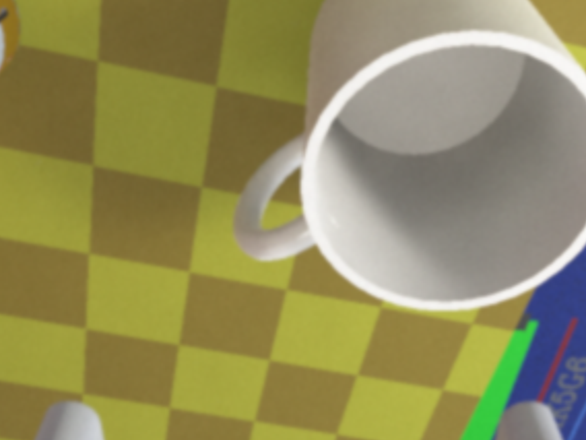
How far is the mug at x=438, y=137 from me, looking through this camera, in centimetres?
29.8
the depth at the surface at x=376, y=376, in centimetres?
37.4
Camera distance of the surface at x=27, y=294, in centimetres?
35.4
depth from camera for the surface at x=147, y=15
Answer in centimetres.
28.2
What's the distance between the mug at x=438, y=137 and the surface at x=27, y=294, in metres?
0.207
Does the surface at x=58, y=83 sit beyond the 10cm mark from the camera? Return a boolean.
true
